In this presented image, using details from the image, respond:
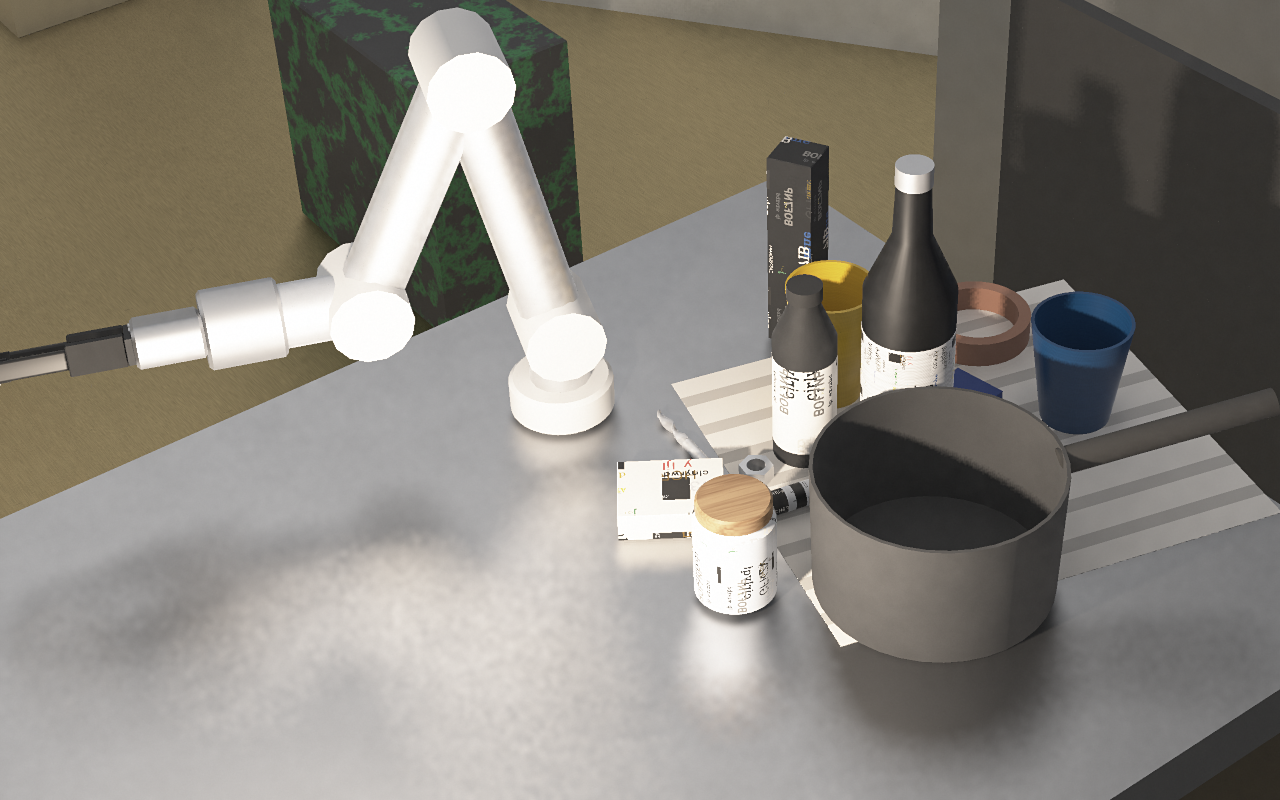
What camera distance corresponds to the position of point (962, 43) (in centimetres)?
338.8

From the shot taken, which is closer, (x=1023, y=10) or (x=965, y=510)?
(x=965, y=510)

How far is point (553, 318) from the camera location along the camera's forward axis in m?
1.882

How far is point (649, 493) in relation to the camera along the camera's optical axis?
72.79 inches

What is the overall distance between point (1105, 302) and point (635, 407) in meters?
0.417

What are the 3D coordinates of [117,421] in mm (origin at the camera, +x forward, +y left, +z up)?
(3522, 820, -34)

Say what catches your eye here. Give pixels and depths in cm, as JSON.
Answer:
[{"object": "bottle", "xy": [802, 371], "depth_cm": 184.1}, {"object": "jar", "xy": [734, 544], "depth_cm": 171.6}]

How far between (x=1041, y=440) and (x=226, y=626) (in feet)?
2.171

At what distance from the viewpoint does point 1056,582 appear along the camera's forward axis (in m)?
1.749

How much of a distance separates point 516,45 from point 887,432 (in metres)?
1.792

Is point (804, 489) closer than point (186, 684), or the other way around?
point (186, 684)

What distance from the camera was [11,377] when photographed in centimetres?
177.9

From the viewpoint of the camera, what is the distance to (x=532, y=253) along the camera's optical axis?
1.851 metres

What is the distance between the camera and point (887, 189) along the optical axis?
3.946m

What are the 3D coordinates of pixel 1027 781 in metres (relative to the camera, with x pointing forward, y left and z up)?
(1.619, -0.280, -0.275)

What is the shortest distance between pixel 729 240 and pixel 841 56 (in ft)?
7.281

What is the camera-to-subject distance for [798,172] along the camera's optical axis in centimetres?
192.5

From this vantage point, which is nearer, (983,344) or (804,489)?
(804,489)
